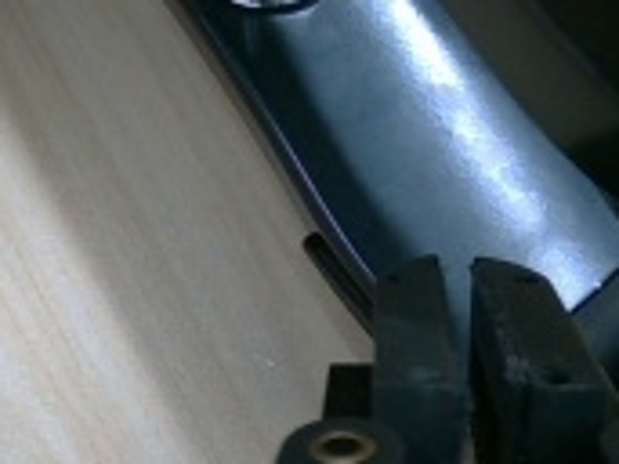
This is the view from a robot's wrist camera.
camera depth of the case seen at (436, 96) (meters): 0.14
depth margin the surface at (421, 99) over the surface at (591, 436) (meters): 0.07
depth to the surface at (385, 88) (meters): 0.14
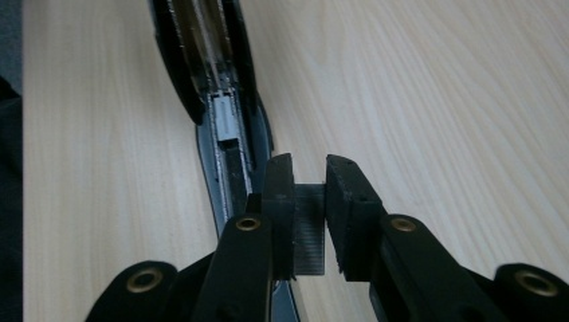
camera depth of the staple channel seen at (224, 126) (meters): 0.17
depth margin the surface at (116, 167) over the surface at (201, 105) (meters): 0.03
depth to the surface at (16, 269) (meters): 0.20
